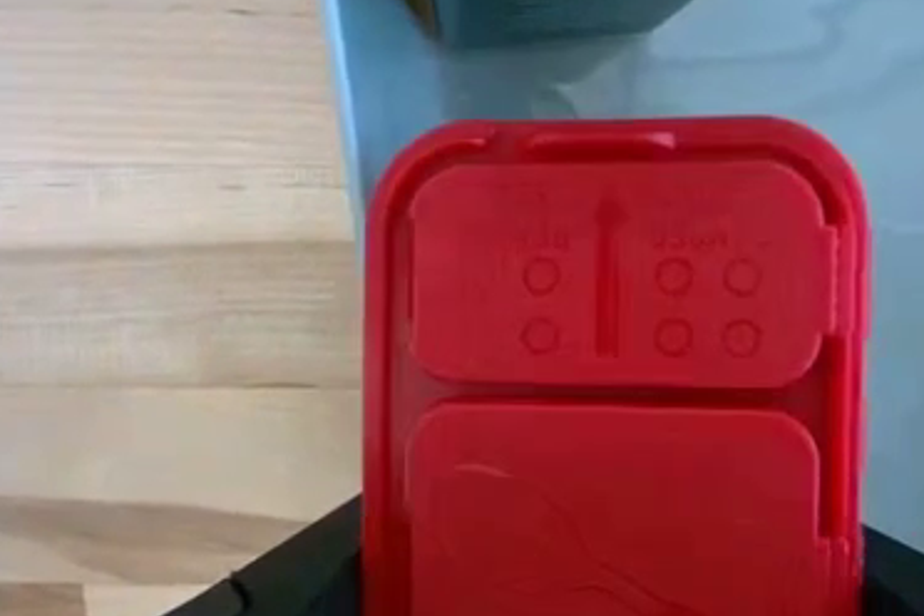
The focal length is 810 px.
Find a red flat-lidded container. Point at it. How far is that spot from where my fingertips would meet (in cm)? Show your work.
Where the fingertips would meet: at (576, 516), depth ≈ 11.0 cm
Red flat-lidded container: at (619, 264), depth ≈ 7.3 cm
Forward = object depth - fingertip depth = 7.3 - 11.0 = -3.7 cm
Right of the fingertips ≈ 0.1 cm
Down from the fingertips ≈ -2.9 cm
Total distance = √(forward² + right² + down²) = √((-3.7)² + 0.1² + (-2.9)²) = 4.7 cm
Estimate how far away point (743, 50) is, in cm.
15.6
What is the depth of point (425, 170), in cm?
7.7
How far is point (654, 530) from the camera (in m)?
0.07
